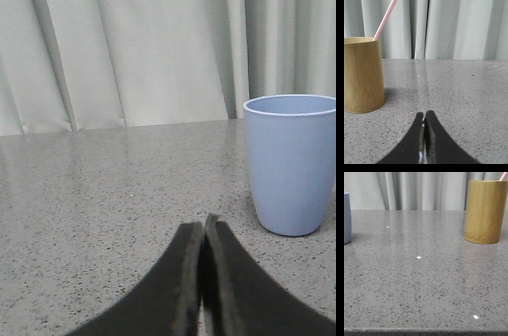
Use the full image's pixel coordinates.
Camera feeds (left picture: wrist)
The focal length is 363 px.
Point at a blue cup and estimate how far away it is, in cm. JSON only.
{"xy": [293, 163], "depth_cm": 26.6}
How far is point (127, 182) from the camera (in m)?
0.43
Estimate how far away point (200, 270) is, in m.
0.11
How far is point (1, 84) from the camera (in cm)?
63.5
